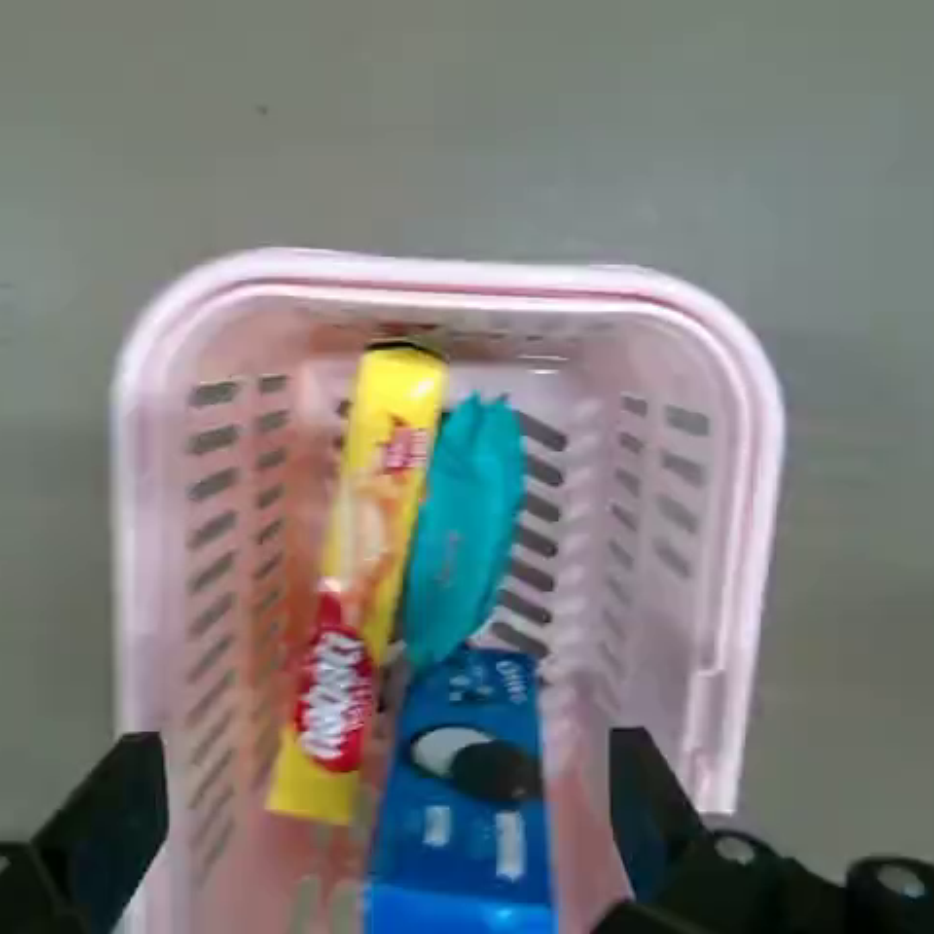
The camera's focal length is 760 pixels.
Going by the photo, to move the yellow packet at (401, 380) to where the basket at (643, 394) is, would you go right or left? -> right
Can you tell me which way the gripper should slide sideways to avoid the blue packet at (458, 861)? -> left
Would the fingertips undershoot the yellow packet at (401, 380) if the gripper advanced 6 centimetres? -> Yes.
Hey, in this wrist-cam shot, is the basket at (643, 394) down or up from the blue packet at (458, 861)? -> up
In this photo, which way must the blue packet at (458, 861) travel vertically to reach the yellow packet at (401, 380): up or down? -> up
